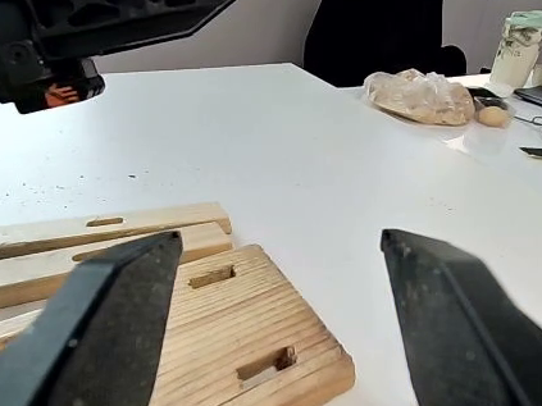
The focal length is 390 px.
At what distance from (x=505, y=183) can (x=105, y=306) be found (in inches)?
21.00

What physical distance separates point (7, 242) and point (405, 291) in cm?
33.7

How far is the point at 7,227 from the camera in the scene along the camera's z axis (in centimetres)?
34.2

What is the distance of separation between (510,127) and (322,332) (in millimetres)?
592

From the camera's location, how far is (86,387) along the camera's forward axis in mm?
63

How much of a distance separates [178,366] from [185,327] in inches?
1.14

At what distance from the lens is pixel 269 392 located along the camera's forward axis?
0.216 metres

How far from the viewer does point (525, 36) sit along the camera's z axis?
757mm

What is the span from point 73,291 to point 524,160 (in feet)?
2.053

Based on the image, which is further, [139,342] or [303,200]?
[303,200]

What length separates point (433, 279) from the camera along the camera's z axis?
2.87 inches

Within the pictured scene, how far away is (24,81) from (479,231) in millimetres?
400

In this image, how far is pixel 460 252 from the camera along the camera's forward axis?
76 millimetres

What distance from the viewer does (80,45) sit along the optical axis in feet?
0.592

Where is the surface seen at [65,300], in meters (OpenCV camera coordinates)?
(-0.035, 0.017, 0.069)

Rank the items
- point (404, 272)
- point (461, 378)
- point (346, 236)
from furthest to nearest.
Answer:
point (346, 236)
point (404, 272)
point (461, 378)

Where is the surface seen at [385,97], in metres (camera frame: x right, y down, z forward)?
(0.206, -0.189, 0.698)

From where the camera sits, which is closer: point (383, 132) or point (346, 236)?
point (346, 236)

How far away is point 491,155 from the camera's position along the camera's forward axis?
1.830 ft

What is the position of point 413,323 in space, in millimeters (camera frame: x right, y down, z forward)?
(31, 26, 83)

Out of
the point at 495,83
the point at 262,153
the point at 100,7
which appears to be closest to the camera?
the point at 100,7

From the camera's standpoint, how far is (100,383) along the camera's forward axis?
67mm

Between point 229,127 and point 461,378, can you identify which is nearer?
point 461,378
